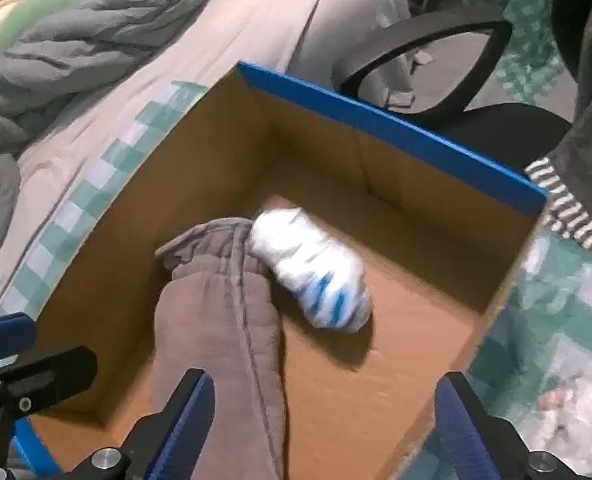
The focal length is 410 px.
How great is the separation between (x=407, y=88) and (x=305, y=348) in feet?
3.67

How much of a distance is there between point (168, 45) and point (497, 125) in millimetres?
801

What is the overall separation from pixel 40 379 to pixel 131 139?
381mm

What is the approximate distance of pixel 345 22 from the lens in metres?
0.91

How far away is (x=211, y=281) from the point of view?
0.27 metres

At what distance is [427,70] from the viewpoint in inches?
49.60

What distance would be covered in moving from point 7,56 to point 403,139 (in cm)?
111.2

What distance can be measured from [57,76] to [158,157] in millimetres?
836

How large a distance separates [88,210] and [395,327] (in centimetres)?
33.9

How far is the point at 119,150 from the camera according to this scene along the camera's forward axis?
437mm

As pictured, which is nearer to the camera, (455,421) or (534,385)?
(455,421)

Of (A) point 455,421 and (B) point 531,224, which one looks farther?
(B) point 531,224

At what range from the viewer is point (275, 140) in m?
0.35

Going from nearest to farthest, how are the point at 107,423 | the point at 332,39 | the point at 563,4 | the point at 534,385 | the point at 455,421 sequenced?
the point at 455,421 → the point at 534,385 → the point at 107,423 → the point at 563,4 → the point at 332,39

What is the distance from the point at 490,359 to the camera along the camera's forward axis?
24.9 centimetres

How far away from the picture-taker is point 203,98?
27.1 cm

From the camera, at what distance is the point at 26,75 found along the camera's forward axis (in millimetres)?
812

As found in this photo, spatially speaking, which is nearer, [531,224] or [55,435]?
[531,224]

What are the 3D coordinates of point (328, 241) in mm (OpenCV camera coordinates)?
(21, 1, 264)

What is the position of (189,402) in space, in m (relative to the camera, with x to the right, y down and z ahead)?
(-0.028, 0.041, 0.097)

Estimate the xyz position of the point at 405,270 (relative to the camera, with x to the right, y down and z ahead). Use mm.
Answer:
(79, 22, 289)

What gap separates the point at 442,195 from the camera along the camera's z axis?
0.24 metres

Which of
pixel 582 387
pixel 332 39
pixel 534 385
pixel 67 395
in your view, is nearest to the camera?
pixel 67 395
